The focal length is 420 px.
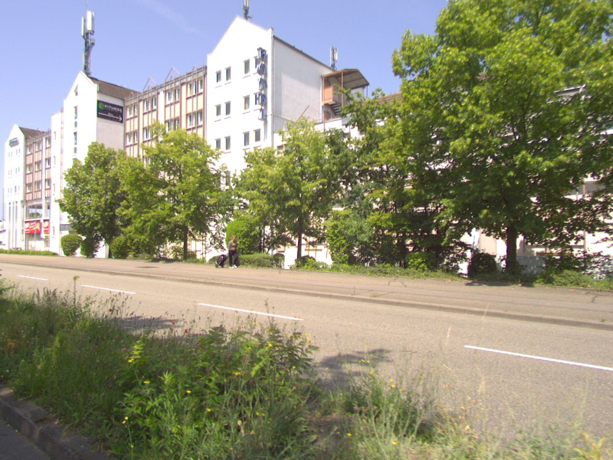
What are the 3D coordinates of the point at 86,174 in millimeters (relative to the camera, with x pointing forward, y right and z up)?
(30182, -16492, 4079)

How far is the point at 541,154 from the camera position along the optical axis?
1291 centimetres

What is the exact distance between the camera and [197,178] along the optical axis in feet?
76.8

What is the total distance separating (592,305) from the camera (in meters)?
10.3

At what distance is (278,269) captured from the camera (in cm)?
1961

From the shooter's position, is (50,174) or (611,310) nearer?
(611,310)

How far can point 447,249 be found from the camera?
1780 cm

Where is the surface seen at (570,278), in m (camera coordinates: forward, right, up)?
(13.38, 7.74, -1.40)

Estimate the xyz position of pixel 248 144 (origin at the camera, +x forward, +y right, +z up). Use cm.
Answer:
(3434, -483, 678)

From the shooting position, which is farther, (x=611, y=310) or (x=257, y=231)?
(x=257, y=231)

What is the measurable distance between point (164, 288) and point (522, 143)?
40.1 ft

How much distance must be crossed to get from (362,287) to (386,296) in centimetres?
186

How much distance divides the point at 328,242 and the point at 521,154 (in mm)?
8869

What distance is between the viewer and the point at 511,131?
1374 cm

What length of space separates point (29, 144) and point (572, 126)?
6931 cm

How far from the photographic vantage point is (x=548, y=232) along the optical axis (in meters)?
13.3

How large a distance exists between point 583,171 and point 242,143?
24708 millimetres

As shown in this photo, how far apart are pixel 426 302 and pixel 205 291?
645 cm

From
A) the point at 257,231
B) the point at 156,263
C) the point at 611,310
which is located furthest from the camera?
the point at 156,263

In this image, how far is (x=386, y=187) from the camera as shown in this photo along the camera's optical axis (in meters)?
18.5

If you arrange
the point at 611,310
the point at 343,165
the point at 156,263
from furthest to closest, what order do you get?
the point at 156,263 > the point at 343,165 > the point at 611,310

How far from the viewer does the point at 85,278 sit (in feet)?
55.1

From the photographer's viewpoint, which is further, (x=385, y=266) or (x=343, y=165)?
(x=343, y=165)
